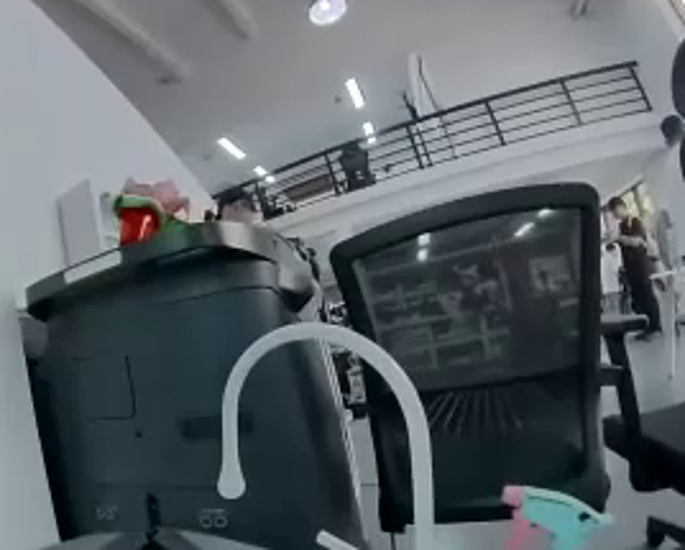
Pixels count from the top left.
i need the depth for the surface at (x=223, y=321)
The surface at (x=223, y=321) sits about 60.6 centimeters away.
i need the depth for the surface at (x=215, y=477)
The surface at (x=215, y=477) sits about 55.0 centimeters away.
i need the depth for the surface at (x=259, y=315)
The surface at (x=259, y=315) sits about 62.9 centimeters away.
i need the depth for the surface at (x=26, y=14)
The surface at (x=26, y=14) sits about 183.4 centimeters away.
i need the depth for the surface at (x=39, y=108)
The surface at (x=39, y=108) sits about 174.7 centimeters away.
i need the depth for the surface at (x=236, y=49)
The surface at (x=236, y=49) sits about 568.3 centimeters away.
